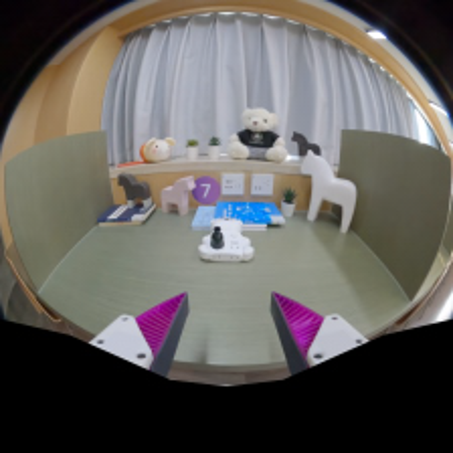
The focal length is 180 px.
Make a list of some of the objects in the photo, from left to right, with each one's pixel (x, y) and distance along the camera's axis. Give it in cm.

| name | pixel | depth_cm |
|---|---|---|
| blue book | [118, 215] | 61.0 |
| black horse figurine | [134, 189] | 62.3 |
| white plush toy | [156, 150] | 66.8 |
| pink horse figurine | [176, 195] | 63.1 |
| small potted plant | [193, 144] | 74.0 |
| blue book | [203, 217] | 61.8 |
| purple round sign | [207, 191] | 69.7 |
| small potted plant | [215, 144] | 69.9 |
| black chess piece | [217, 241] | 41.3 |
| white game controller | [225, 241] | 44.0 |
| white wall socket | [233, 185] | 67.6 |
| blue book | [251, 215] | 60.4 |
| white plush toy | [257, 140] | 66.8 |
| white wall socket | [261, 183] | 67.0 |
| small potted plant | [288, 203] | 65.7 |
| black horse figurine | [302, 142] | 66.4 |
| white horse figurine | [324, 183] | 54.4 |

